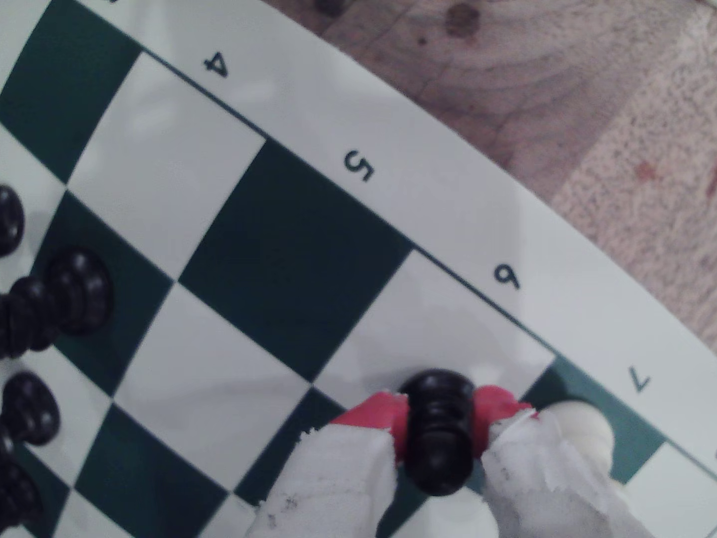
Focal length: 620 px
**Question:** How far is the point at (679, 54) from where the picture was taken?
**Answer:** 10.6 centimeters.

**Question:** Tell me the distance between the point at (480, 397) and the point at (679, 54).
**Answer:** 8.2 centimeters.

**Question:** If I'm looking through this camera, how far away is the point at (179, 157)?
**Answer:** 12.2 centimeters.

